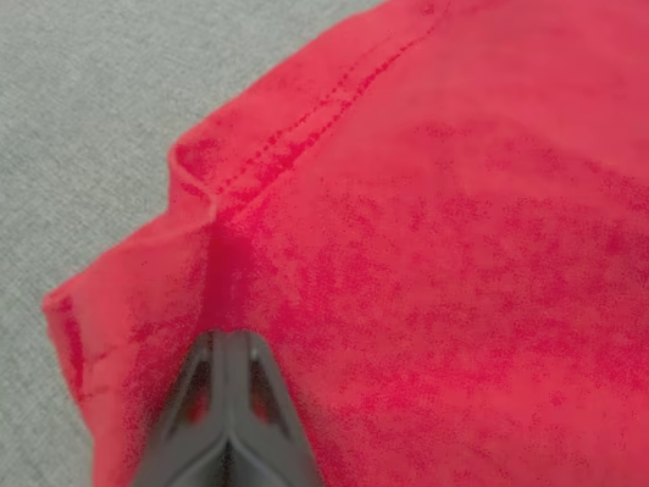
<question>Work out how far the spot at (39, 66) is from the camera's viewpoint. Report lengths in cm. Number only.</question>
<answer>22.7</answer>
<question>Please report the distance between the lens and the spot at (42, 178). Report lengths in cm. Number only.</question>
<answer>18.2</answer>
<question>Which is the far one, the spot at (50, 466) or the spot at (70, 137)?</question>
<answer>spot at (70, 137)</answer>
